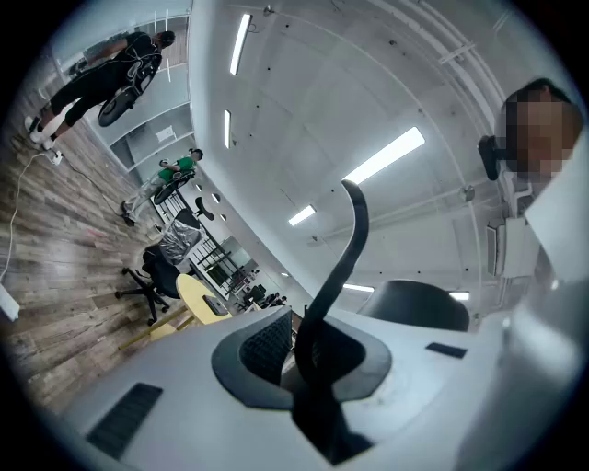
The spot at pixel (x=394, y=131) sits 1.7m from the camera.
The camera depth at the spot at pixel (x=236, y=256) is 6.3m.
The estimated distance from the spot at pixel (x=236, y=238) to the spot at pixel (x=302, y=161) is 4.6m.
The spot at pixel (x=315, y=221) lies at a distance from the spot at pixel (x=267, y=258) of about 3.1m.
From the viewpoint of this photo, the spot at pixel (x=236, y=238) is 6.3m away.
The spot at pixel (x=315, y=221) appears at a camera distance of 4.7m.
The 3D distance between the spot at pixel (x=248, y=266) and the spot at pixel (x=394, y=131) comes to 6.9m.
